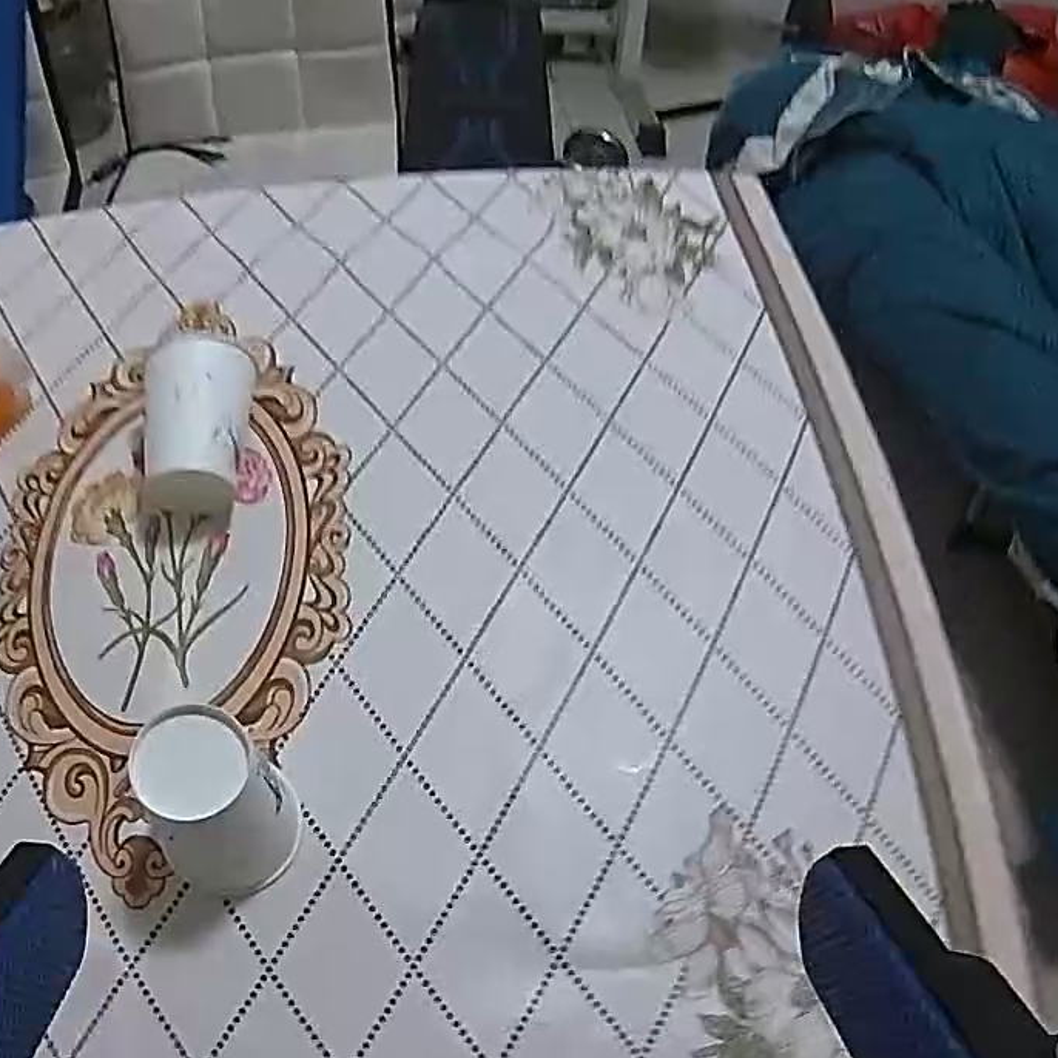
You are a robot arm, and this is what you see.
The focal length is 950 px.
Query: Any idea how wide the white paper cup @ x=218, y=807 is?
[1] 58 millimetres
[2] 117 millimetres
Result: 1
